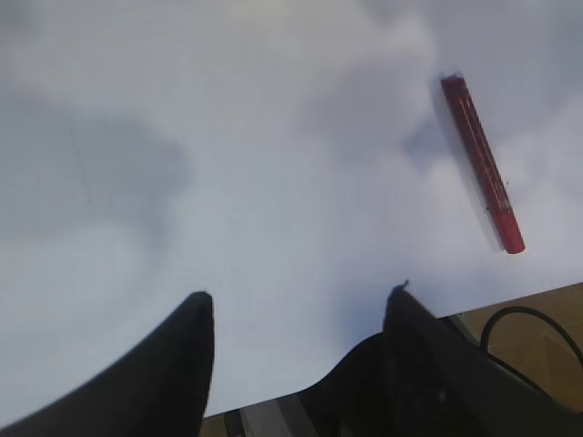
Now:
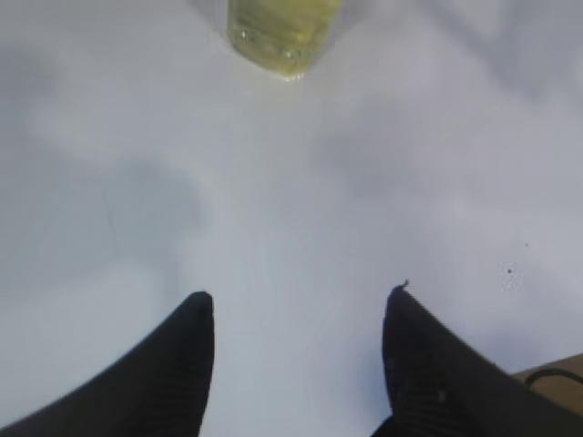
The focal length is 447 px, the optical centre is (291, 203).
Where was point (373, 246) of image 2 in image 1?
[354, 179]
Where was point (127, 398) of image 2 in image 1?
on the gripper
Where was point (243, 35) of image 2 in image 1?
out of view
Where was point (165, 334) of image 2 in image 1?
on the gripper
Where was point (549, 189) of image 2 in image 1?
[535, 128]
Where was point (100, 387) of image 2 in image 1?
on the gripper
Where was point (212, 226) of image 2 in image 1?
[185, 151]
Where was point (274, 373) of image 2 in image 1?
[247, 303]
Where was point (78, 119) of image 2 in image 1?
[36, 25]
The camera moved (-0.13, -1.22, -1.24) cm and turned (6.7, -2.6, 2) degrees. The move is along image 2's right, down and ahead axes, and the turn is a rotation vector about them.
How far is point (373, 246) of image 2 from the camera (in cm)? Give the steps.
Match in image 1: (354, 179)
Lens distortion: small
Without the rotation = (354, 179) rotated by (-6.7, 2.6, -2) degrees = (375, 229)
Shift in y = 229 - 246 = -17 px
Pixels from centre = 229 - 203 = 26 px
Depth = (focal length * move down - pixels from centre * move ahead) / shift = (447 * (-1.22) - 26 * (-1.24)) / (-17) = (-545.34 - (-32.24)) / (-17) = -513.1 / (-17) = 30.2 cm
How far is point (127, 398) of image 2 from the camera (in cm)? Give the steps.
Match in image 1: it moves with the camera, so can't triangulate
Estimated depth: about 7.2 cm
